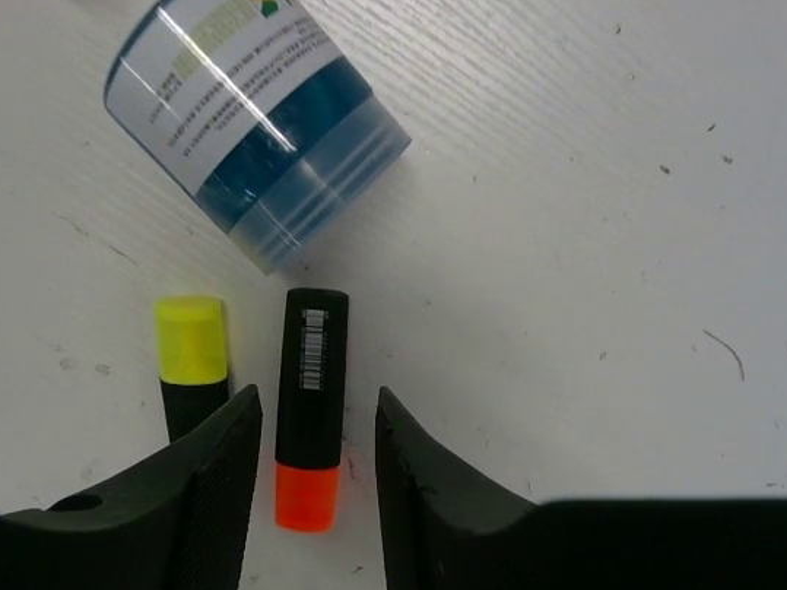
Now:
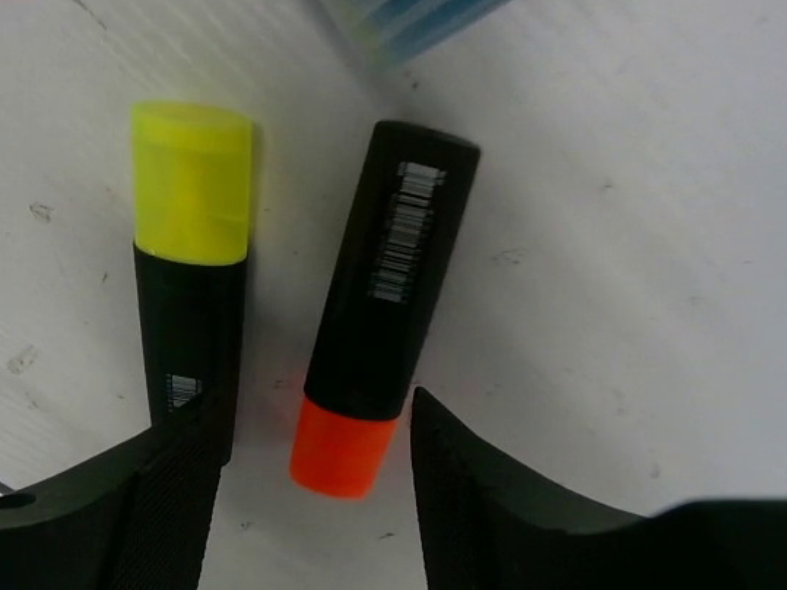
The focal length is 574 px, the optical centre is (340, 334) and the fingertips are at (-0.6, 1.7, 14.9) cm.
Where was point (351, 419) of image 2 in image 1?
[308, 471]
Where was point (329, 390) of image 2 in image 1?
[291, 454]
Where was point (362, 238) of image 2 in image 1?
[291, 355]
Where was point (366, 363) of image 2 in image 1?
[309, 431]
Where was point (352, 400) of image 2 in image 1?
[307, 458]
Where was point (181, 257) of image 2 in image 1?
[190, 382]
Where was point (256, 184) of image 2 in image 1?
[226, 335]
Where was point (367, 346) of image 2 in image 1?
[307, 420]
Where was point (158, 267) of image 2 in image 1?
[178, 391]
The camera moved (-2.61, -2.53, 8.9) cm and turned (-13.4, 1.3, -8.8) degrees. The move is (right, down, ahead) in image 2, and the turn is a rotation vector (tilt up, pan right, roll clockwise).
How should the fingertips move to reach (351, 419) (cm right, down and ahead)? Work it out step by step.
Match in image 1: (308, 471)
Lens distortion: small
With the camera's turn undone = (308, 471) rotated by (13.4, -1.3, 8.8) degrees = (286, 328)
Parallax in y = 328 - 419 = -91 px
Pixels from centre = 328 - 334 = -6 px
Depth = (focal length * move down - pixels from centre * move ahead) / parallax = (574 * (-2.53) - (-6) * 8.9) / (-91) = (-1452.22 - (-53.4)) / (-91) = -1398.82 / (-91) = 15.4 cm
Right of the camera = (x - centre x) * depth / focal length = (351 - 340) * 15.4 / 574 = 0.3 cm
Down from the camera = (y - centre y) * depth / focal length = (419 - 334) * 15.4 / 574 = 2.3 cm
Offset = (right, down, depth) - fingertips = (0.3, 2.3, 15.4) - (-0.6, 1.7, 14.9) = (0.9, 0.6, 0.5) cm
Between the fingers? yes
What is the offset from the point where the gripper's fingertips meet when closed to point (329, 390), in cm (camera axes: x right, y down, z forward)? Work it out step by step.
Match in image 1: (291, 454)
Lens distortion: small
With the camera's turn undone = (291, 454) rotated by (13.4, -1.3, 8.8) degrees = (272, 309)
Parallax in y = 309 - 390 = -81 px
Pixels from centre = 309 - 334 = -25 px
Depth = (focal length * move down - pixels from centre * move ahead) / parallax = (574 * (-2.53) - (-25) * 8.9) / (-81) = (-1452.22 - (-222.5)) / (-81) = -1229.72 / (-81) = 15.2 cm
Right of the camera = (x - centre x) * depth / focal length = (329 - 340) * 15.2 / 574 = -0.3 cm
Down from the camera = (y - centre y) * depth / focal length = (390 - 334) * 15.2 / 574 = 1.5 cm
Offset = (right, down, depth) - fingertips = (-0.3, 1.5, 15.2) - (-0.6, 1.7, 14.9) = (0.3, -0.2, 0.3) cm
Between the fingers? yes
